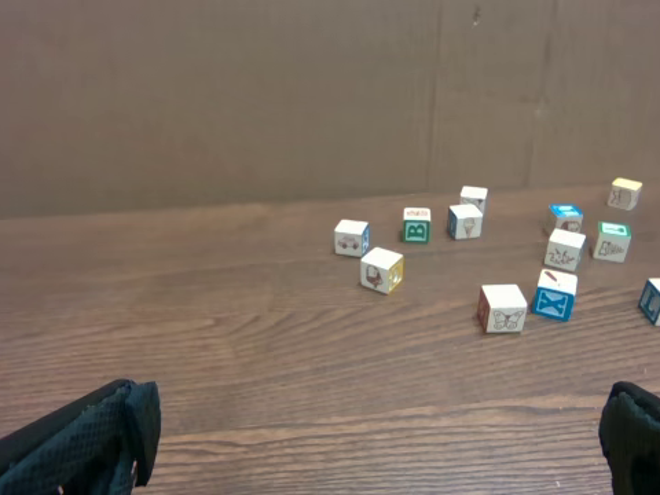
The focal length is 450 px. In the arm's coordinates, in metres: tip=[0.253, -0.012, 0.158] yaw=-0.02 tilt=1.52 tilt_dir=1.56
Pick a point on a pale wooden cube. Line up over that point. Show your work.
Pale wooden cube: pixel (501, 301)
Where the gripper would land: below the picture
Offset right in the picture ~ 0.109 m
Offset up in the picture ~ 0.224 m
Picture right, in the arm's axes = (cos(yaw), sin(yaw)) = (cos(-0.02), sin(-0.02)) = (1.000, -0.020)
Picture up, in the arm's axes = (-sin(yaw), cos(yaw)) = (0.020, 1.000)
Move = offset right * picture right + offset up * picture up = 0.109 * (1.000, -0.020) + 0.224 * (0.020, 1.000) = (0.113, 0.222) m
Goal = tip + move = (0.253, -0.012) + (0.113, 0.222) = (0.366, 0.210) m
Length of the move = sqrt(0.113**2 + 0.222**2) = 0.249 m
Lined up before the move (within 0.02 m)? 0.249 >= 0.02, so no
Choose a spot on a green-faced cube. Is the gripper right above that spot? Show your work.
Green-faced cube: pixel (418, 215)
Where the gripper would land: below the picture
Offset right in the picture ~ 0.059 m
Offset up in the picture ~ 0.386 m
Picture right, in the arm's axes = (cos(yaw), sin(yaw)) = (cos(-0.02), sin(-0.02)) = (1.000, -0.020)
Picture up, in the arm's axes = (-sin(yaw), cos(yaw)) = (0.020, 1.000)
Move = offset right * picture right + offset up * picture up = 0.059 * (1.000, -0.020) + 0.386 * (0.020, 1.000) = (0.067, 0.385) m
Goal = tip + move = (0.253, -0.012) + (0.067, 0.385) = (0.320, 0.373) m
Length of the move = sqrt(0.067**2 + 0.385**2) = 0.391 m
Lined up (within 0.02 m)? 0.391 >= 0.02, so no
